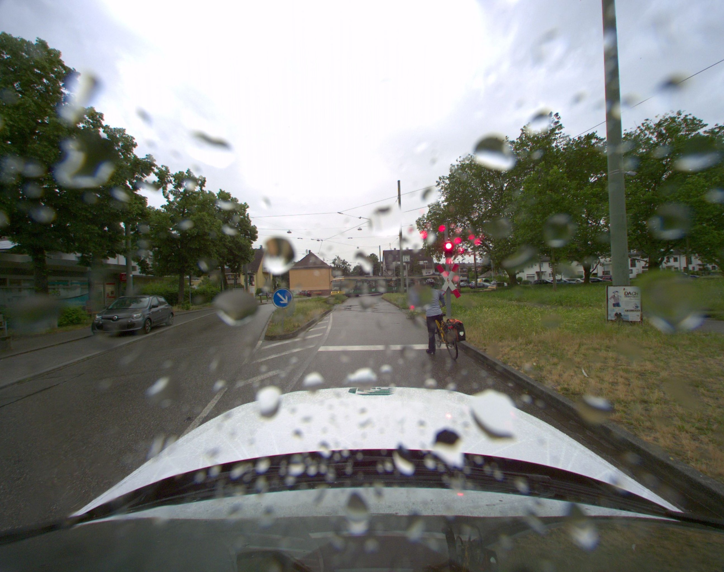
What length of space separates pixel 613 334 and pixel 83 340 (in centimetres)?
1628

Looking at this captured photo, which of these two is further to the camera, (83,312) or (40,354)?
(83,312)

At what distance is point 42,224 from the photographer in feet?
41.4

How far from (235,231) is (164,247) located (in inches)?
388

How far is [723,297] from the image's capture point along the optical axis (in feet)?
34.4

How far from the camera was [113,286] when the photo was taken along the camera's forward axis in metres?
22.9

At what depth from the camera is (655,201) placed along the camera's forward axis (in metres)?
26.8

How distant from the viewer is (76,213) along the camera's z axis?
44.4ft

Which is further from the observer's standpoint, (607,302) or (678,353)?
(607,302)

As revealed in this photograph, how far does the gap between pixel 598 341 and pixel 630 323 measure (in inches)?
77.7

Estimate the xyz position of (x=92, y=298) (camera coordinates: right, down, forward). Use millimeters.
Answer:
(-21111, 1100, 20817)

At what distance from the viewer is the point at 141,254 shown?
71.5 feet

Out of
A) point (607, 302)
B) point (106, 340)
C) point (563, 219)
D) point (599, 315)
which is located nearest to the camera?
point (607, 302)

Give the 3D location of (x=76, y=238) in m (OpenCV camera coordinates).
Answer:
(-14.36, -2.25, 13.39)

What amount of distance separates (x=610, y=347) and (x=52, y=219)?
69.1ft

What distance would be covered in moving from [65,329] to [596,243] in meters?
42.4

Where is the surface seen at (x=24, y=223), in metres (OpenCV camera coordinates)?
(-15.01, -2.62, 11.86)

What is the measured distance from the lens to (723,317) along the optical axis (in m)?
7.97

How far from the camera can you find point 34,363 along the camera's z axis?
22.0 ft

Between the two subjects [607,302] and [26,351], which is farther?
[26,351]

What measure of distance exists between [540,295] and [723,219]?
29.7 metres

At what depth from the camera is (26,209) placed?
11.3 meters

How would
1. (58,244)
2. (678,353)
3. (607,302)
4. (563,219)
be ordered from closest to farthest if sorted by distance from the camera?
1. (678,353)
2. (607,302)
3. (58,244)
4. (563,219)
